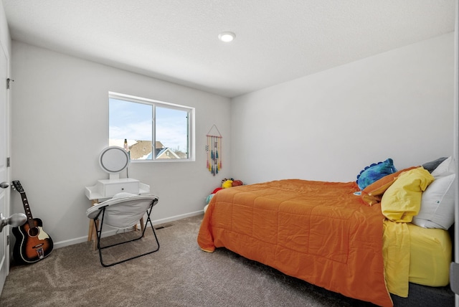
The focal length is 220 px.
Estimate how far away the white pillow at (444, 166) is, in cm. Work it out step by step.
Edges: (431, 173), (454, 166)
True span ~ 18.4 cm
Span in the image = sqrt((454 - 431)**2 + (173 - 166)**2) = 24 px
Distance = focal length * true span / span in the image = 220 * 18.4 / 24 = 168.7 cm
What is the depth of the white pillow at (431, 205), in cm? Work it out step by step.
Edges: (445, 175), (445, 230)
True span ~ 34.9 cm
Span in the image = 230 - 175 = 55 px
Distance = focal length * true span / span in the image = 220 * 34.9 / 55 = 139.6 cm
